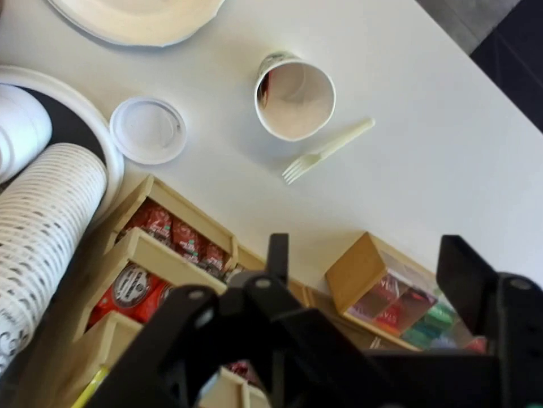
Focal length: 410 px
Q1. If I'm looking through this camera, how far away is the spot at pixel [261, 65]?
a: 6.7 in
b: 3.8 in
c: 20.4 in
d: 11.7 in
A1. c

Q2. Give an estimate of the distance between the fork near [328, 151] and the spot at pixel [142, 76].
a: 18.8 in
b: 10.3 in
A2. b

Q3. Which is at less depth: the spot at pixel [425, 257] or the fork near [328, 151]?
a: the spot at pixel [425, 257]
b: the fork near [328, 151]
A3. b

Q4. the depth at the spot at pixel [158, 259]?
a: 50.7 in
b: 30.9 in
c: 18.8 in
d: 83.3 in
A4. c

